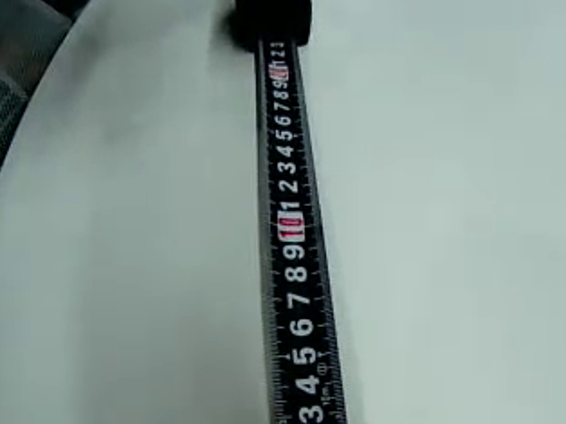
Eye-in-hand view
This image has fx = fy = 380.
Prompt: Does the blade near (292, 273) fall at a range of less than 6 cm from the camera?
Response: No

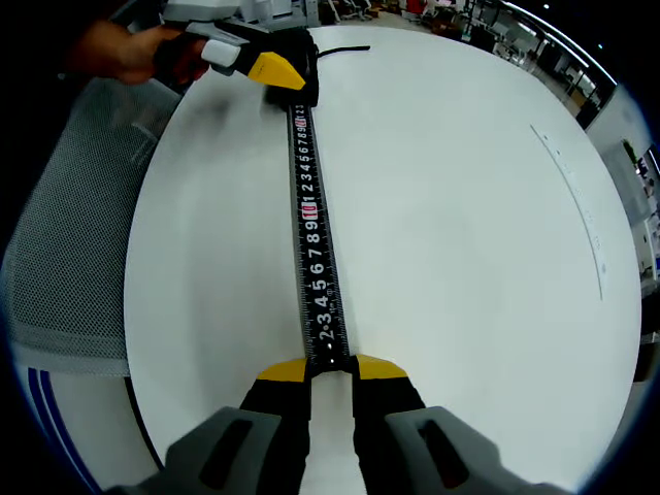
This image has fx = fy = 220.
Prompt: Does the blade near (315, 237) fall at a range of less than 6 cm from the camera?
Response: No

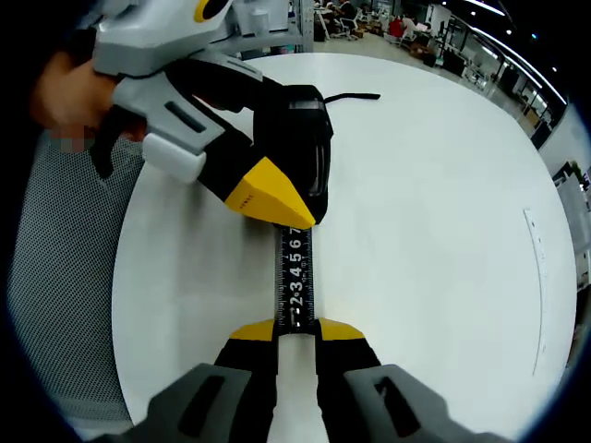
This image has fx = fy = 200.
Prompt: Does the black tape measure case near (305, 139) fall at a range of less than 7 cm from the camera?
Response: No

